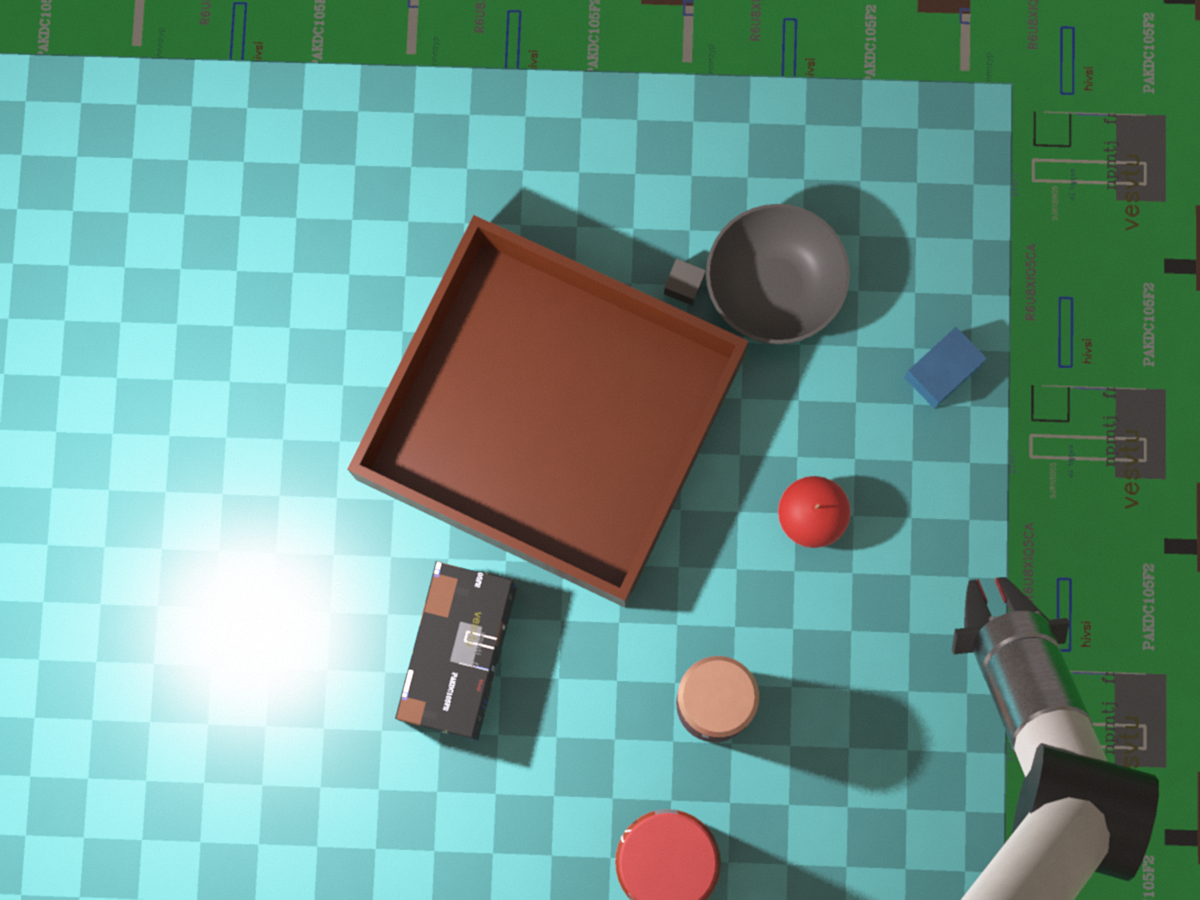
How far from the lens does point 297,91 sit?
2.13 m

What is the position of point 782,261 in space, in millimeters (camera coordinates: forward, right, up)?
(2092, 162, 167)

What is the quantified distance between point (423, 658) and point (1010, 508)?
1240 millimetres

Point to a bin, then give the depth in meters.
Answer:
(548, 410), 2.075 meters

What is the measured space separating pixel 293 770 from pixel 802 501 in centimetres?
49.6

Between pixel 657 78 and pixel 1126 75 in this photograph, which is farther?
pixel 1126 75

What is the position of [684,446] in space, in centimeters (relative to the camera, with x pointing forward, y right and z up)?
(206.8, 7.4, 0.3)

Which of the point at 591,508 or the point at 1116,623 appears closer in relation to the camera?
the point at 591,508

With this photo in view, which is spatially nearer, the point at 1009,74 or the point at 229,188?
the point at 229,188

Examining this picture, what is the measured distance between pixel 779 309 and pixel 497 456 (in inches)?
11.08

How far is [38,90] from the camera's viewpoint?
213.5cm

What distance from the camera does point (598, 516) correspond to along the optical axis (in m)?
2.06

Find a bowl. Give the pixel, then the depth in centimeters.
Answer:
(777, 273), 209.0 centimeters

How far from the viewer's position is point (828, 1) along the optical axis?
3.12 meters

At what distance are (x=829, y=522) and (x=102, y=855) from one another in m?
0.69

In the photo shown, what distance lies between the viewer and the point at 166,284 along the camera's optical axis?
6.900 feet

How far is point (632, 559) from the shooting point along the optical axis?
205.2cm

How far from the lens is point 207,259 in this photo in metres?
2.11

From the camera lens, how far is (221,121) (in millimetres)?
2127
